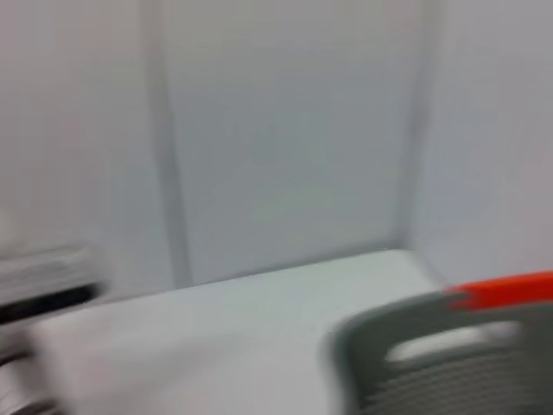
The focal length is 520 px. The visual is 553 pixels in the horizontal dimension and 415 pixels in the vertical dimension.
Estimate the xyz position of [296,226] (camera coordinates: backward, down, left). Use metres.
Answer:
(-0.770, 0.025, -0.022)

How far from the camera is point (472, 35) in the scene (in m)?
0.589

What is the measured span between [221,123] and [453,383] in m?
0.399

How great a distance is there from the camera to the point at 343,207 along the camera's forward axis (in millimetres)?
772

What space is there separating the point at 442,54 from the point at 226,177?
313 millimetres

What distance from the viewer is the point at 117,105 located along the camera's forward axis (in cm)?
62.3

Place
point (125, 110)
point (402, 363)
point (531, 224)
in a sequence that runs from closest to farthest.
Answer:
point (402, 363) < point (531, 224) < point (125, 110)

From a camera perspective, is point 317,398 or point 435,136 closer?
point 317,398

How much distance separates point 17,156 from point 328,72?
1.279 ft

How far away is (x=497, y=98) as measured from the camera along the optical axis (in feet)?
1.850

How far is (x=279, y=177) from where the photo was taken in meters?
0.722

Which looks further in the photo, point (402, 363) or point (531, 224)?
point (531, 224)

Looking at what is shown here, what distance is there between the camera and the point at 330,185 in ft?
2.453

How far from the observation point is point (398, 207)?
0.793 m

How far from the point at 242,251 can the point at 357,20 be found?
351 millimetres

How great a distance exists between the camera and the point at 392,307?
40.8 cm

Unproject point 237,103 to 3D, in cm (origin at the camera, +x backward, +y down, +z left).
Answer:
(-65.5, -13.4, 5.6)

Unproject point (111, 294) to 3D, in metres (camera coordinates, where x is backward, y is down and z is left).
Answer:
(-0.747, 0.120, 0.242)

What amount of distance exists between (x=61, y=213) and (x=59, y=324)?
162 millimetres

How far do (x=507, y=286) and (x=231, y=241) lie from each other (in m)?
0.416

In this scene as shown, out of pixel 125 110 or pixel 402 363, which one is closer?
pixel 402 363

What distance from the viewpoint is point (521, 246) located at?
1.842 feet

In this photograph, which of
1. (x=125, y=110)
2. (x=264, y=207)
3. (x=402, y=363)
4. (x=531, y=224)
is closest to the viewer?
(x=402, y=363)
